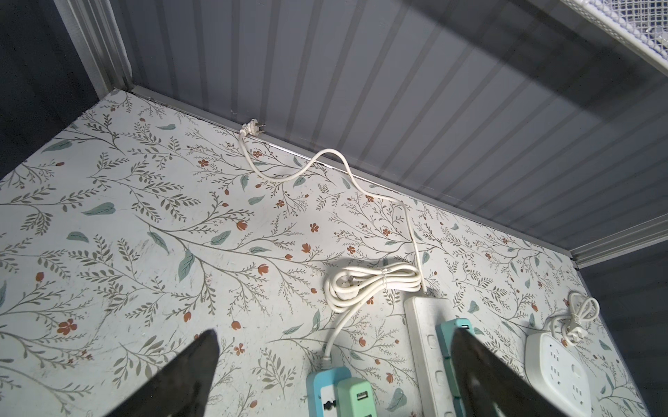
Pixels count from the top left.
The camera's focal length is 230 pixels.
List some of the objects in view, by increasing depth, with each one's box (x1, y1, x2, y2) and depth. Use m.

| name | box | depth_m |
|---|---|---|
| teal and white power strip | [307, 367, 377, 417] | 0.269 |
| coiled white cable | [238, 119, 427, 369] | 0.338 |
| white power strip | [404, 296, 457, 417] | 0.362 |
| white power strip | [525, 333, 591, 417] | 0.392 |
| coiled white cable | [550, 292, 600, 346] | 0.470 |
| white power plug | [566, 319, 588, 344] | 0.471 |

